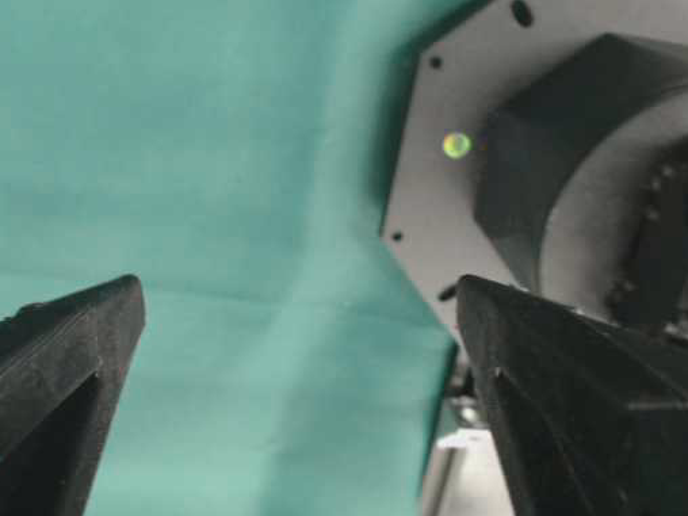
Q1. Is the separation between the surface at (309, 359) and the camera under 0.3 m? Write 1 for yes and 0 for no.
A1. 0

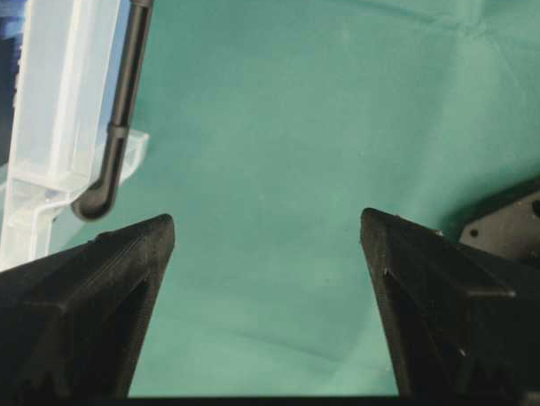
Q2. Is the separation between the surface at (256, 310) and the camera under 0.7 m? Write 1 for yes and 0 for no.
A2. 1

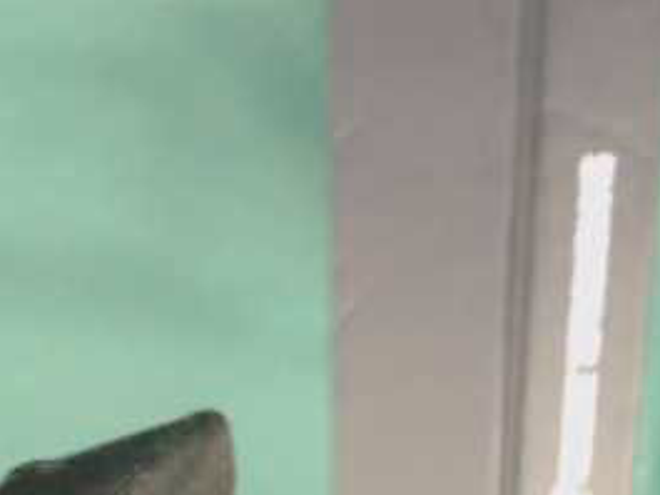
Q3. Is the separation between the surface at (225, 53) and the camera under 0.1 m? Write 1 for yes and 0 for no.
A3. 0

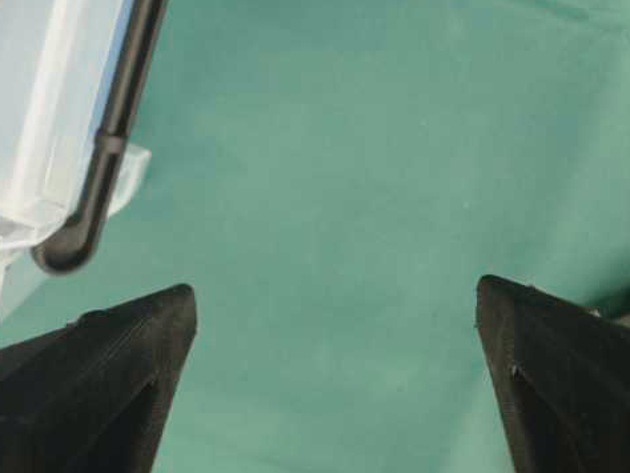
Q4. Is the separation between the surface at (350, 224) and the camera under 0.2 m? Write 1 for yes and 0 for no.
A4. 0

